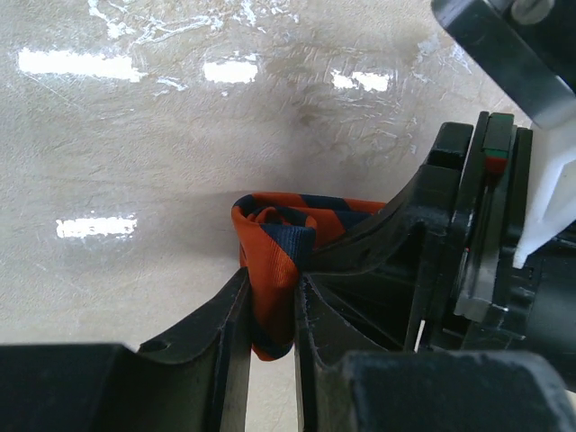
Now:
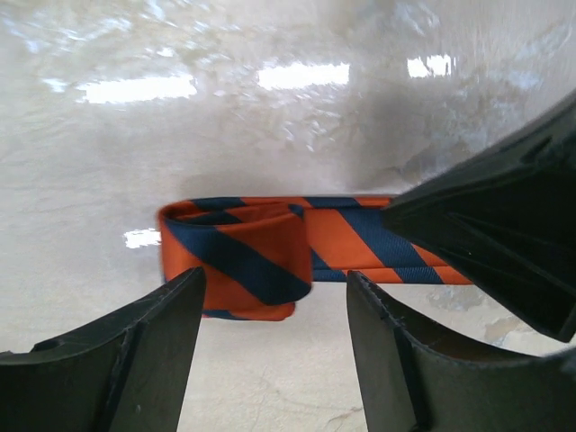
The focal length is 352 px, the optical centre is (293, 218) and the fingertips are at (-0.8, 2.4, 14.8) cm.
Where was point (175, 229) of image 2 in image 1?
[269, 226]
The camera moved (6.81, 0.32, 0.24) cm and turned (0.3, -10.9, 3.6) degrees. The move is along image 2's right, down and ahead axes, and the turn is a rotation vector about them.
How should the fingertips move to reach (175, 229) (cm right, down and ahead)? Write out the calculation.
Match in image 1: (269, 226)
Lens distortion: small
Corrected for the turn = (269, 226) rotated by (-0.3, 10.9, -3.6) degrees = (337, 227)
Shift in x = 337 - 175 = 162 px
Pixels from centre = 337 - 293 = 44 px
Depth = (focal length * move right - pixels from centre * move ahead) / shift = (352 * 6.81 - 44 * 0.24) / 162 = (2397.12 - 10.56) / 162 = 2386.56 / 162 = 14.7 cm
Right of the camera = (x - centre x) * depth / focal length = (175 - 293) * 14.7 / 352 = -4.9 cm
Down from the camera = (y - centre y) * depth / focal length = (229 - 218) * 14.7 / 352 = 0.5 cm
Offset = (right, down, depth) - fingertips = (-4.9, 0.5, 14.7) - (-0.8, 2.4, 14.8) = (-4.1, -1.9, -0.1) cm
If I closed now, would that point be between the fingertips? maybe
